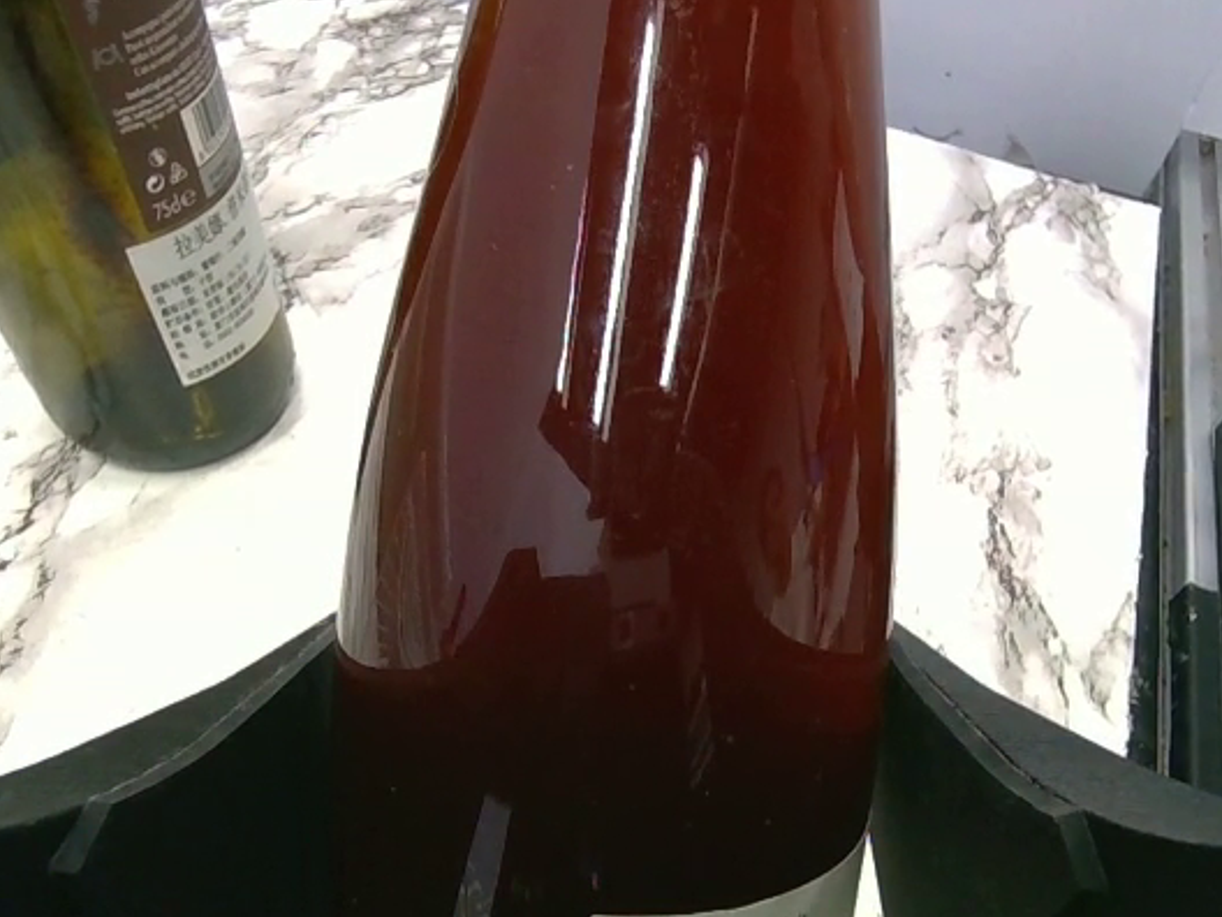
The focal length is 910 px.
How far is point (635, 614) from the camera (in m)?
0.091
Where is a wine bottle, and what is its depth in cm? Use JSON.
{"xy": [614, 603], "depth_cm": 9.1}
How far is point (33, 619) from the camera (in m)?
0.240
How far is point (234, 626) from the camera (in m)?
0.245
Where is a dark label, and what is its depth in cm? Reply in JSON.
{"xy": [130, 10], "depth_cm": 18.3}
